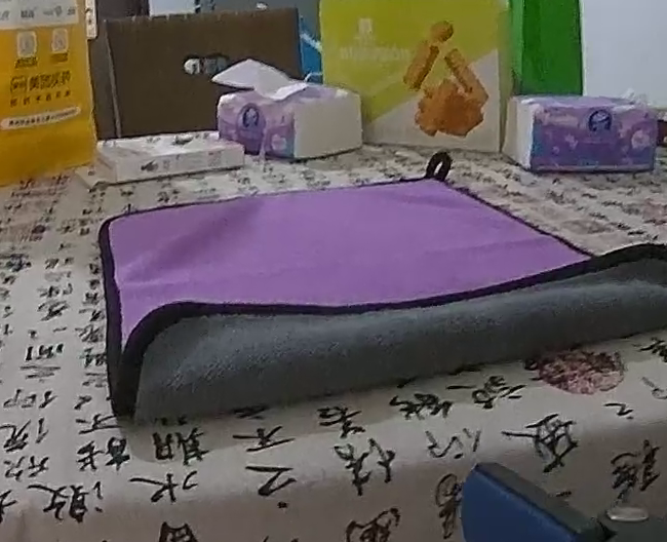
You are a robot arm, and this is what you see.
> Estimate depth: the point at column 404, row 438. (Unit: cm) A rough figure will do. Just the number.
27
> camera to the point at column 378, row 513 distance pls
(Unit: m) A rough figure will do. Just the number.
0.25
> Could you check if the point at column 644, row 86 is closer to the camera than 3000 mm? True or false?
true
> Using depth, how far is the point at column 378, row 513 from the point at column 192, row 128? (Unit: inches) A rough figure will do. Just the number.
53
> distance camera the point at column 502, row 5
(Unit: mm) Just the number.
778
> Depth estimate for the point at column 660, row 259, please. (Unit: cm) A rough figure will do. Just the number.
38
